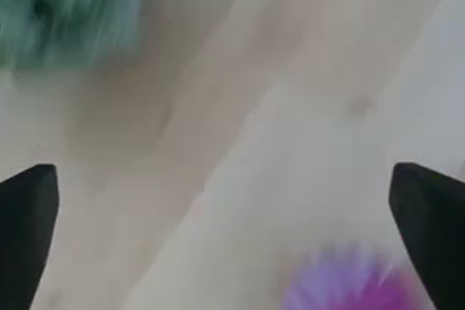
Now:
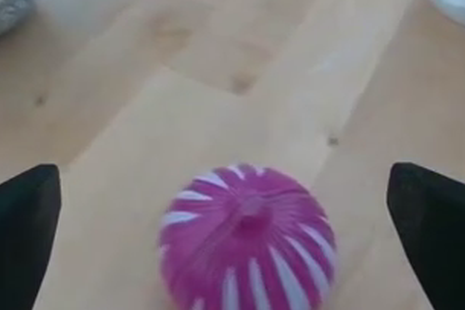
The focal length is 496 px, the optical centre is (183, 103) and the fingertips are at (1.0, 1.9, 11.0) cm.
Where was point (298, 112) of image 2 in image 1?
[414, 144]
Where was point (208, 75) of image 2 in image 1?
[320, 95]
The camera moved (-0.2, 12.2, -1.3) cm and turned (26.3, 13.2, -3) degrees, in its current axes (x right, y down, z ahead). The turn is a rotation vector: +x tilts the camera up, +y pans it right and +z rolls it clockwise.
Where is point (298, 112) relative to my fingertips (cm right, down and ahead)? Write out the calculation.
Same point in image 1: (414, 144)
Lens distortion: small
Without the rotation = (414, 144) rotated by (-26.3, -13.2, 3) degrees = (301, 398)
Disparity in y = 398 - 112 = 286 px
Pixels from centre = 398 - 103 = 295 px
Depth = (focal length * move down - pixels from centre * move ahead) / disparity = (496 * 12.2 - 295 * (-1.3)) / 286 = (6051.2 - (-383.5)) / 286 = 6434.7 / 286 = 22.5 cm
Right of the camera = (x - centre x) * depth / focal length = (298 - 183) * 22.5 / 496 = 5.2 cm
Down from the camera = (y - centre y) * depth / focal length = (112 - 103) * 22.5 / 496 = 0.4 cm
From the fingertips = (right, down, depth) - fingertips = (5.2, 0.4, 22.5) - (1.0, 1.9, 11.0) = (4.2, -1.5, 11.5) cm
Between the fingers? no
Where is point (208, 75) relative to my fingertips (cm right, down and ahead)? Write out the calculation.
Same point in image 1: (320, 95)
Lens distortion: small
Without the rotation = (320, 95) rotated by (-26.3, -13.2, 3) degrees = (202, 340)
Disparity in y = 340 - 75 = 265 px
Pixels from centre = 340 - 103 = 237 px
Depth = (focal length * move down - pixels from centre * move ahead) / disparity = (496 * 12.2 - 237 * (-1.3)) / 265 = (6051.2 - (-308.1)) / 265 = 6359.3 / 265 = 24.0 cm
Right of the camera = (x - centre x) * depth / focal length = (208 - 183) * 24.0 / 496 = 1.2 cm
Down from the camera = (y - centre y) * depth / focal length = (75 - 103) * 24.0 / 496 = -1.4 cm
From the fingertips = (right, down, depth) - fingertips = (1.2, -1.4, 24.0) - (1.0, 1.9, 11.0) = (0.2, -3.3, 13.0) cm
Between the fingers? no
